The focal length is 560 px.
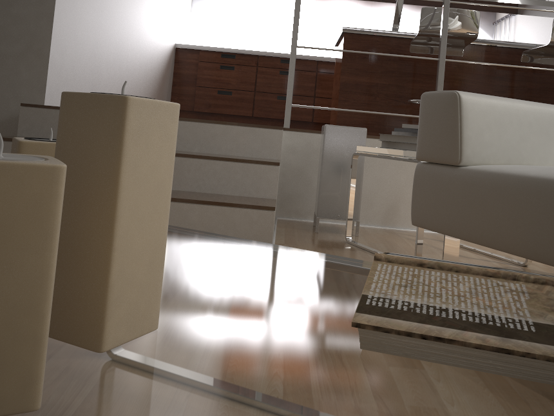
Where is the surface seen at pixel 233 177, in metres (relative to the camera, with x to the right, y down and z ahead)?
(-0.18, -0.13, 2.33)

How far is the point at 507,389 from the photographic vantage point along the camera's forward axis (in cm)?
42

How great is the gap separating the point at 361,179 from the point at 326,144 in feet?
0.72

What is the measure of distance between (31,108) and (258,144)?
1047mm

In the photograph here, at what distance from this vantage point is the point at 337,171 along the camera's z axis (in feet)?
8.21

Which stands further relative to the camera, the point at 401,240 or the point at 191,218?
the point at 401,240

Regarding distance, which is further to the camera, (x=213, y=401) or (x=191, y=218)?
(x=191, y=218)

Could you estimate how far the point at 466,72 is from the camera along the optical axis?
157 inches

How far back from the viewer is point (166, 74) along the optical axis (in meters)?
5.40

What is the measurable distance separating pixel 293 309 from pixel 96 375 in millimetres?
216

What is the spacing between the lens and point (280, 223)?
2706mm

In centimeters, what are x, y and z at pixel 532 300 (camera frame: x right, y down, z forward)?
(21, 8, 49)

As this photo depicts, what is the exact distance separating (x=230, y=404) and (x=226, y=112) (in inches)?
216

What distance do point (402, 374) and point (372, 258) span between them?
1685 millimetres

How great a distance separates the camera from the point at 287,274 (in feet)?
2.28

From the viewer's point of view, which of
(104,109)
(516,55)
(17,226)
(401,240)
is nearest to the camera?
(17,226)

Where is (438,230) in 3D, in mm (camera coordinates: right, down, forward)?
(437, 59, 1553)

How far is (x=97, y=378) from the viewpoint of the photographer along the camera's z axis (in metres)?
0.38

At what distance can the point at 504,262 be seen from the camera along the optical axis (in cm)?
225

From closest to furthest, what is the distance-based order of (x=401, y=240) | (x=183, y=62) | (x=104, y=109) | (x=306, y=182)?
(x=104, y=109), (x=401, y=240), (x=306, y=182), (x=183, y=62)

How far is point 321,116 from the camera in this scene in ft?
18.7

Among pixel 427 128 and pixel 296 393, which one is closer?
pixel 296 393

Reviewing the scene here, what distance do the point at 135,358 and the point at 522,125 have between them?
4.66 ft
